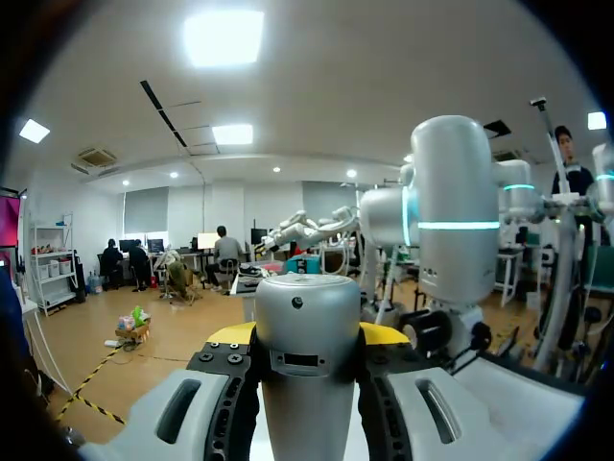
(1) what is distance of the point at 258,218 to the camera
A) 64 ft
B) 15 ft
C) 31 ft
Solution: B
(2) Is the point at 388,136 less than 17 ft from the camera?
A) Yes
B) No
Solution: A
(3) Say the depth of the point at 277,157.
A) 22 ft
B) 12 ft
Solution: B
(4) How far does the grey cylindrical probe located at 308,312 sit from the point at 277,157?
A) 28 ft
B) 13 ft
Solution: B
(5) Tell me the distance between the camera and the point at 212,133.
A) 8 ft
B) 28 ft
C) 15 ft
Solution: A
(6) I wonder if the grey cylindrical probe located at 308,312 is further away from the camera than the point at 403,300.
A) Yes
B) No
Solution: B
